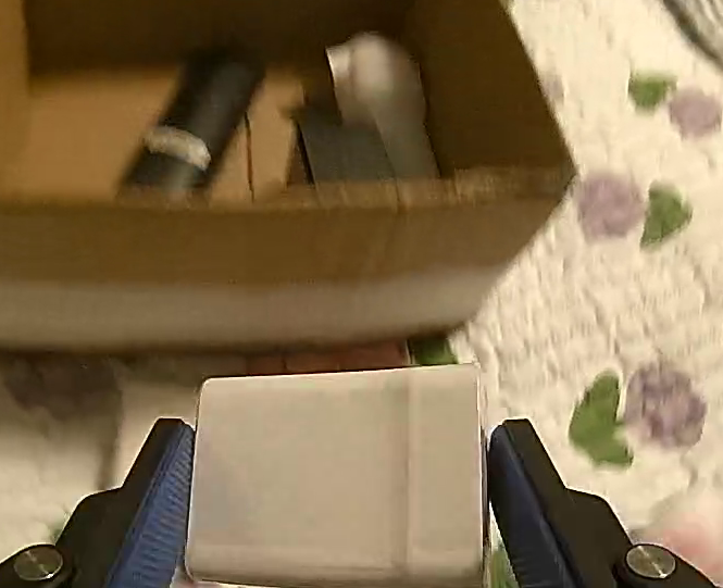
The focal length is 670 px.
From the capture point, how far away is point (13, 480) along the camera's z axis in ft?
0.719

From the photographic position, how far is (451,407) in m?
0.115

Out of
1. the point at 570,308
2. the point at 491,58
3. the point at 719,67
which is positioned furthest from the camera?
the point at 719,67

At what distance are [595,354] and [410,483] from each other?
209 millimetres

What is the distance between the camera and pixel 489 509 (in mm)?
109

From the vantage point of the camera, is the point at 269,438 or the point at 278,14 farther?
the point at 278,14

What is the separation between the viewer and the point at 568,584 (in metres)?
0.077

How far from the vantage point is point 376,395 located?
0.389ft

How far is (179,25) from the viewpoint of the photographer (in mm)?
326

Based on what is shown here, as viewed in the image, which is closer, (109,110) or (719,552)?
(719,552)

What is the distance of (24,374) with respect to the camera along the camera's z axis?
0.803 ft

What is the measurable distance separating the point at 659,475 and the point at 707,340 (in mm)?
77

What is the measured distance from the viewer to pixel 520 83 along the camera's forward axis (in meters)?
0.240

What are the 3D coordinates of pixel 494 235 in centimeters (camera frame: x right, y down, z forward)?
(4.4, -1.9, 22.1)

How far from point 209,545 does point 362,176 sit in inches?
7.64

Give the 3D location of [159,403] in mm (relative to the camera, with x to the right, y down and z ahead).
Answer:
(-75, 41, 240)

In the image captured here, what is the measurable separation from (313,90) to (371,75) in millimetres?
47

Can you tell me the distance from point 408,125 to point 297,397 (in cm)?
21.8

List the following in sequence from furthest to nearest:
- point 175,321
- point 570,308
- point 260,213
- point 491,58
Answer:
point 570,308, point 491,58, point 175,321, point 260,213

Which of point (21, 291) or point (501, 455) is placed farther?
point (21, 291)

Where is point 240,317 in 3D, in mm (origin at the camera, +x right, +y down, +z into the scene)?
(-42, 9, 232)

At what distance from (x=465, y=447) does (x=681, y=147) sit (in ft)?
1.076

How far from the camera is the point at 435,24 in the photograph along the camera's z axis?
0.315 metres
